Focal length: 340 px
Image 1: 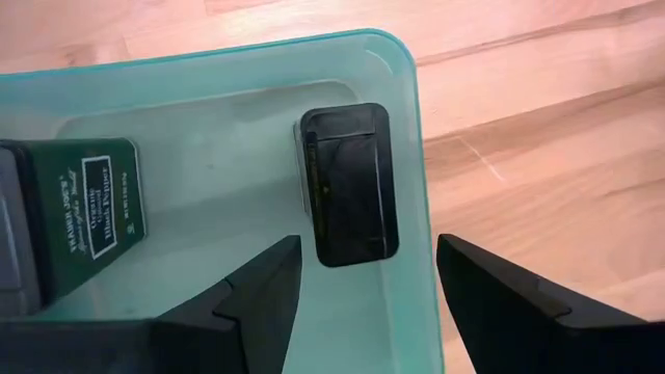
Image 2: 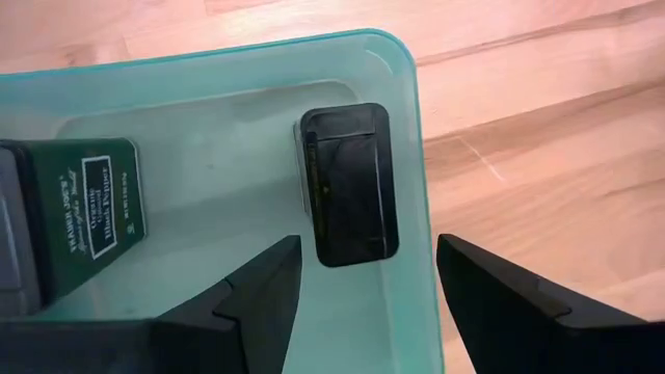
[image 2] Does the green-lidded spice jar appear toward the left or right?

left

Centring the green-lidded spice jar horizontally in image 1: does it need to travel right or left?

right

